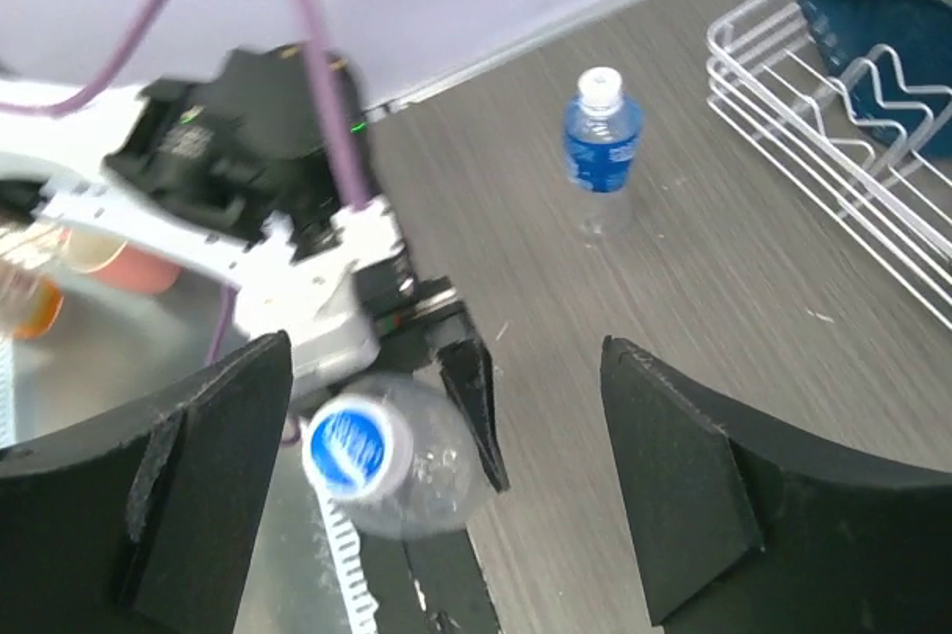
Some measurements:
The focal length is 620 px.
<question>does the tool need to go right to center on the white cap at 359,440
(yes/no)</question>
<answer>No.</answer>
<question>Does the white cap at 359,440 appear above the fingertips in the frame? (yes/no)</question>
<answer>No.</answer>
